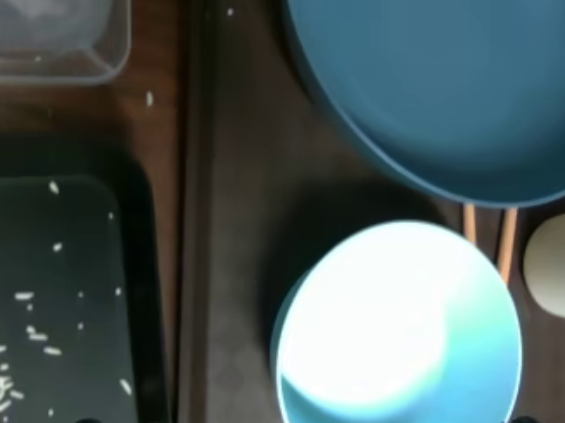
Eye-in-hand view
(1) Report the depth value at point <346, 59>.
Options: 0.563 metres | 0.284 metres | 0.143 metres
Solution: 0.284 metres
(2) What's the camera depth reading for point <52, 87>?
Options: 0.074 metres | 0.134 metres | 0.040 metres | 0.243 metres
Solution: 0.243 metres
(3) Camera distance of point <2, 401>?
Options: 0.223 metres | 0.365 metres
Solution: 0.223 metres
(4) Could you check if point <6, 416> is closer to the camera than 0.1 metres?
Options: No | Yes
Solution: No
(5) the depth at point <242, 57>?
Options: 0.271 metres | 0.575 metres
Solution: 0.271 metres
(6) What's the depth to point <303, 368>?
Options: 0.455 metres | 0.264 metres
Solution: 0.264 metres
(7) Is point <294, 339> in excess of 0.48 metres from the lens?
Options: No | Yes
Solution: No
